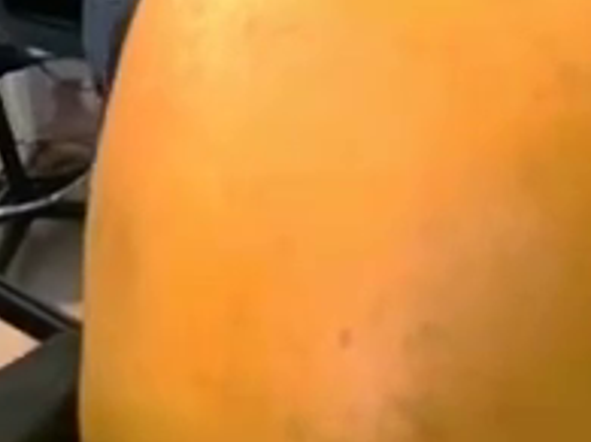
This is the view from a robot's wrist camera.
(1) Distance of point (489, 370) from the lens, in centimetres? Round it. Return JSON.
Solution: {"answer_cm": 6}
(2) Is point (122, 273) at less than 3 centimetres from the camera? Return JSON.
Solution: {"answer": false}
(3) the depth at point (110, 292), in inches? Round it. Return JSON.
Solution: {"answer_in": 3}
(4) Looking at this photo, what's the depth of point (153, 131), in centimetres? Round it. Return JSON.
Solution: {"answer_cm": 7}
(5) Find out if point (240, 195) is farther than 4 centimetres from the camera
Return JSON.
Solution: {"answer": true}
